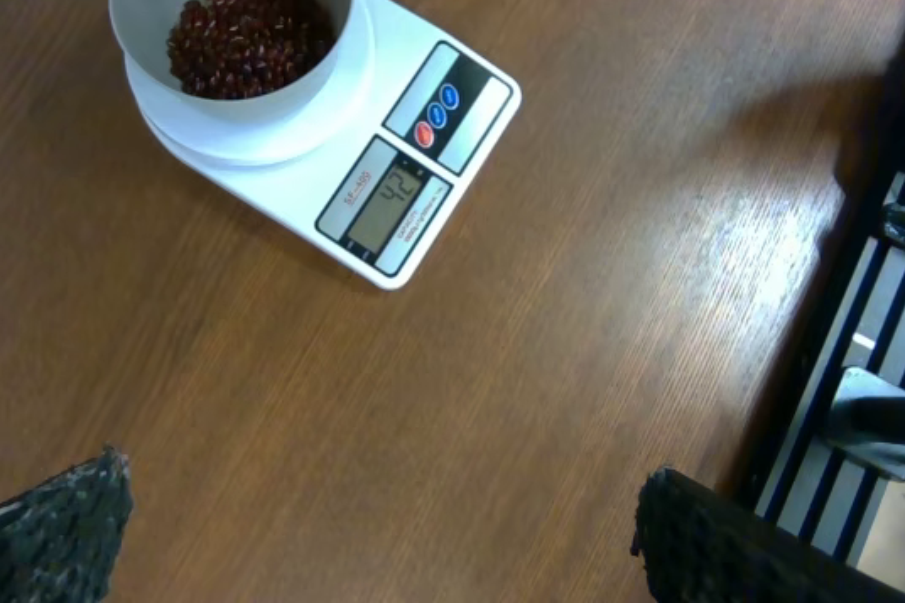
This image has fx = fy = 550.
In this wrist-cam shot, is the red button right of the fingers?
Yes

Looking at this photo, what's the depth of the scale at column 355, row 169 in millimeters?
Roughly 321 millimeters

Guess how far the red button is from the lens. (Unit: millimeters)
Roughly 328 millimeters

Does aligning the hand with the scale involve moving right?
No

